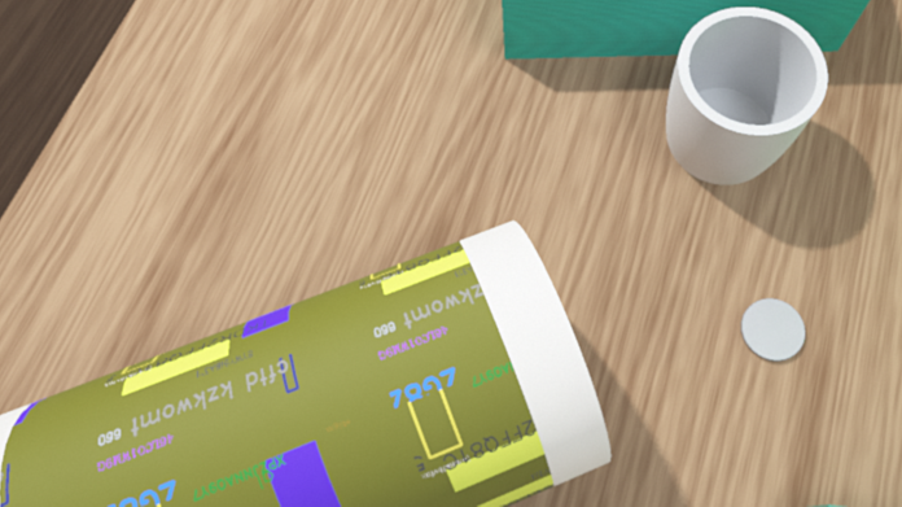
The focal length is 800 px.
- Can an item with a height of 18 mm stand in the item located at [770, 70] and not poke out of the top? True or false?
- True.
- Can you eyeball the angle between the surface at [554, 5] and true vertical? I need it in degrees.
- 0 deg.
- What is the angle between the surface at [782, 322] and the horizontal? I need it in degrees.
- 0 deg.
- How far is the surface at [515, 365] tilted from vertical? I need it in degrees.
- 78 deg.
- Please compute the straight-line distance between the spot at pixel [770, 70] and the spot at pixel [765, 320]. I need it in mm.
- 79 mm.
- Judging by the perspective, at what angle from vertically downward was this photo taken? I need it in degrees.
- 20 deg.
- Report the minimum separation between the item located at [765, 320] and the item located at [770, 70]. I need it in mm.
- 39 mm.
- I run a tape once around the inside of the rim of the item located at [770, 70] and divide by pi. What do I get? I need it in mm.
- 37 mm.
